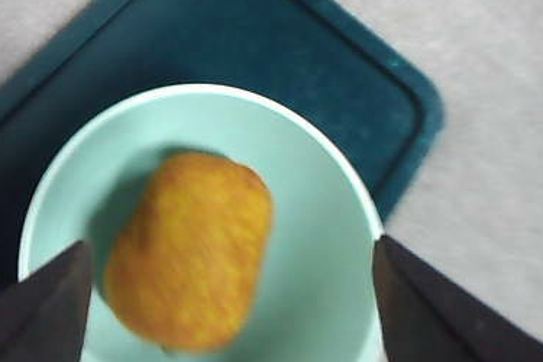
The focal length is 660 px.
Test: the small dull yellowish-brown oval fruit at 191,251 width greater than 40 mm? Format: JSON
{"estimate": true}
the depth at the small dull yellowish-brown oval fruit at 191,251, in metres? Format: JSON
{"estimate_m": 0.224}
